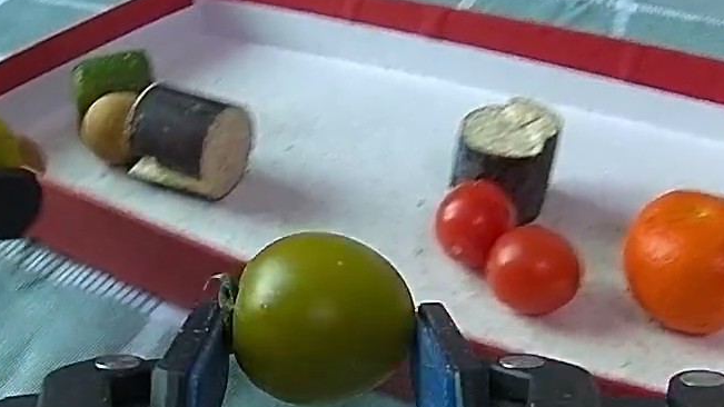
> Would the red tomato at (534,268) go between two walls 0.05 m apart?
Yes.
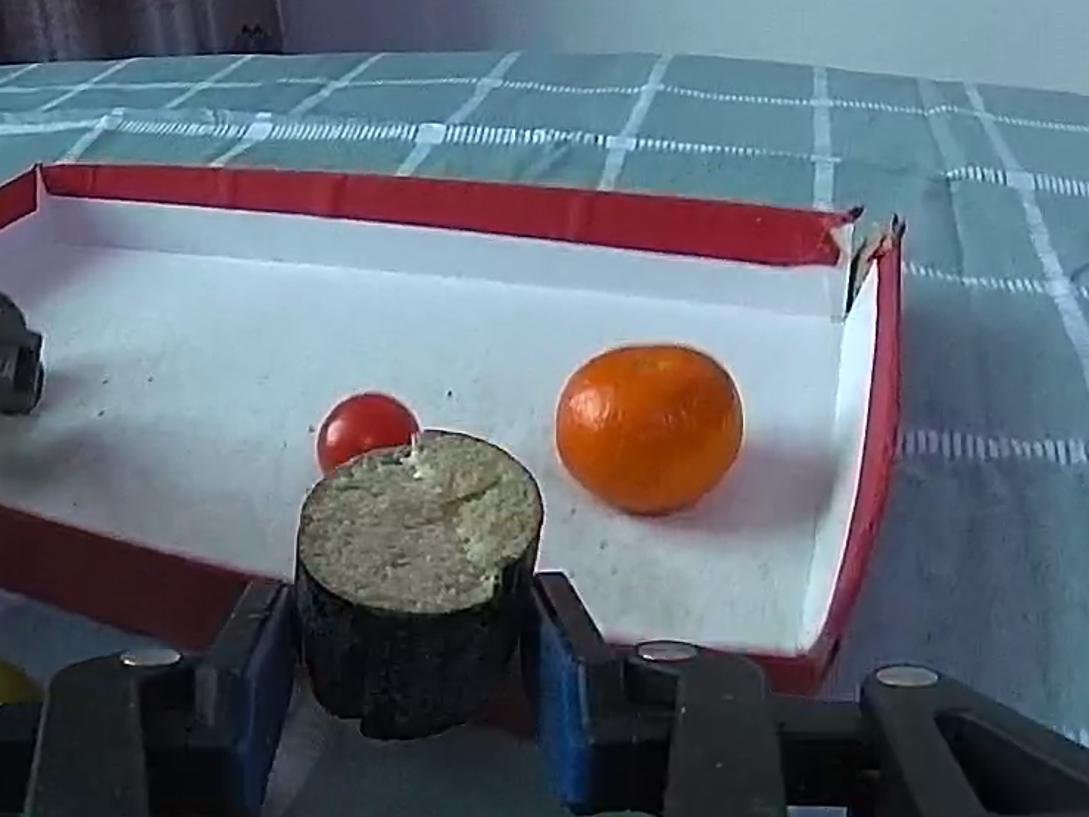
> Would the orange at (651,418) go between two walls 0.02 m apart?
No.
